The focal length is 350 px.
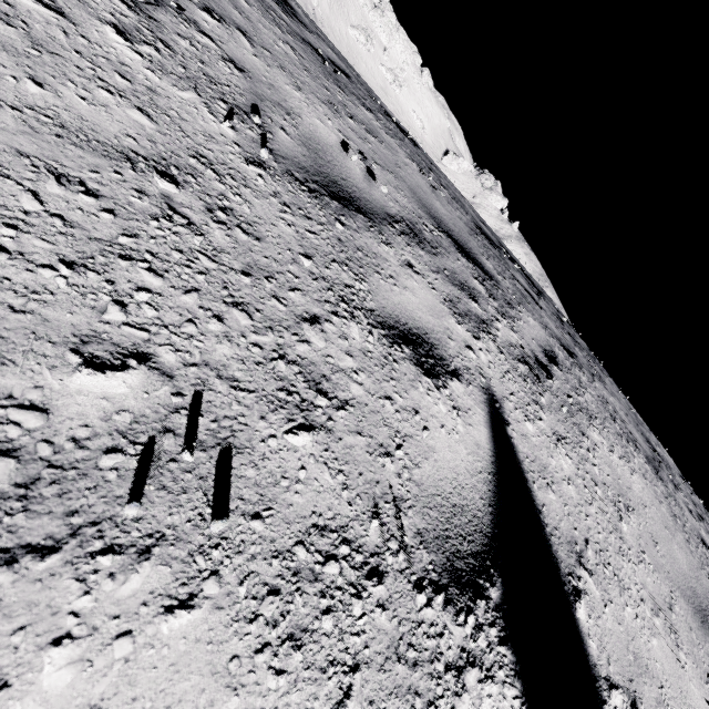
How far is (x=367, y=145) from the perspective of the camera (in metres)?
3.19

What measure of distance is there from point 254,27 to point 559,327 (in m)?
5.67

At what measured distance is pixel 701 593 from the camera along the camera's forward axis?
3.23 m

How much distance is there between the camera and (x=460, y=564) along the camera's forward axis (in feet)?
4.62

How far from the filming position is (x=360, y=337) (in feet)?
5.58

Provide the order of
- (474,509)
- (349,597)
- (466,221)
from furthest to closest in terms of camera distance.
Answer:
1. (466,221)
2. (474,509)
3. (349,597)

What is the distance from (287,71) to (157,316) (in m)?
2.71

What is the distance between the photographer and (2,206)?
949mm

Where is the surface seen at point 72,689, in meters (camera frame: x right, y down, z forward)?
(-0.50, 0.60, 0.63)

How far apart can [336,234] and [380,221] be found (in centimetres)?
63

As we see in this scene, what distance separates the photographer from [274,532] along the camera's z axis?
39.2 inches

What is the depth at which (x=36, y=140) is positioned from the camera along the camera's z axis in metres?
1.10

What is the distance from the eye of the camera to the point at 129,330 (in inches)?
39.6

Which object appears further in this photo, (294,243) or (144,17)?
(144,17)

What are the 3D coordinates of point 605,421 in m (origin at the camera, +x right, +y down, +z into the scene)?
(2.81, 0.75, 3.97)

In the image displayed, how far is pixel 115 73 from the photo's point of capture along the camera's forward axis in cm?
149

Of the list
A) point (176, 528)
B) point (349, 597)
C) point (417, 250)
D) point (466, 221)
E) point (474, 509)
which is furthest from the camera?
point (466, 221)

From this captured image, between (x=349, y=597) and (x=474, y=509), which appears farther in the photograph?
(x=474, y=509)

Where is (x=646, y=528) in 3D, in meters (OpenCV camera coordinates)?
(2.53, 1.51, 3.07)

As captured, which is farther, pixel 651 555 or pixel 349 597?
pixel 651 555

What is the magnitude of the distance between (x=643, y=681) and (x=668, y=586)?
4.23 ft

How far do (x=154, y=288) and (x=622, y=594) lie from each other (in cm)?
304

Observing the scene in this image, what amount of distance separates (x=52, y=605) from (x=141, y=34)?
2.35 m
